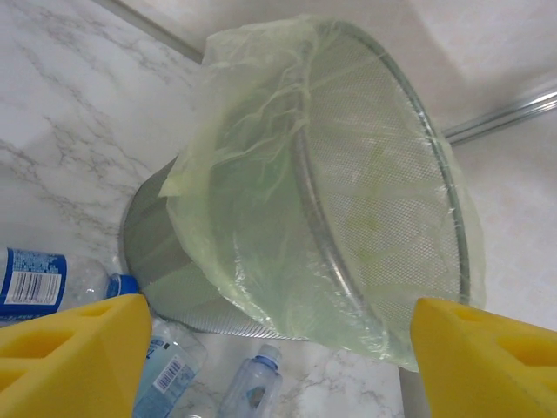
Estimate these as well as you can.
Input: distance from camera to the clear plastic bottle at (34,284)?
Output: about 262 millimetres
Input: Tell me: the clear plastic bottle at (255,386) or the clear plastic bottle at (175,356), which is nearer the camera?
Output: the clear plastic bottle at (175,356)
